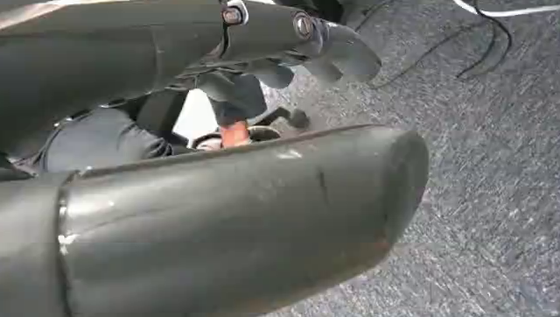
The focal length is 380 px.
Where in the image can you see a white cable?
[528, 11]

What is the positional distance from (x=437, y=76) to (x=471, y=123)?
157 millimetres

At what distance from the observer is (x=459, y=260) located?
1.907ft

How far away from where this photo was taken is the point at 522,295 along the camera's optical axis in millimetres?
500

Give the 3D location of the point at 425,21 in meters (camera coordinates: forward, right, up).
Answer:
(0.895, 0.347, 0.327)

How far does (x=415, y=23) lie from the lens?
3.020 ft

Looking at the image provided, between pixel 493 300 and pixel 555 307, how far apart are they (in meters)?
0.071

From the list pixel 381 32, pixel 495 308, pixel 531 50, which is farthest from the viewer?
pixel 381 32

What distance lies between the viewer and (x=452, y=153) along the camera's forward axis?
2.222 ft

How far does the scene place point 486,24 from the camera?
0.762m

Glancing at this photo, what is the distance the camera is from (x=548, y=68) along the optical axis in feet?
2.047

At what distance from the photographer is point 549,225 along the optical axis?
0.516m

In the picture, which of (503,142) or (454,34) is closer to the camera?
(503,142)

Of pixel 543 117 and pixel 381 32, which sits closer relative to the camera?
pixel 543 117

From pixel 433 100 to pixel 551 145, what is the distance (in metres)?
0.247

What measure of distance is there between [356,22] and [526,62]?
1.777ft

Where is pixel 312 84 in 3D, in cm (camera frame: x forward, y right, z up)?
(113.1, 9.8, 22.2)

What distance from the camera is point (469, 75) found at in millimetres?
733
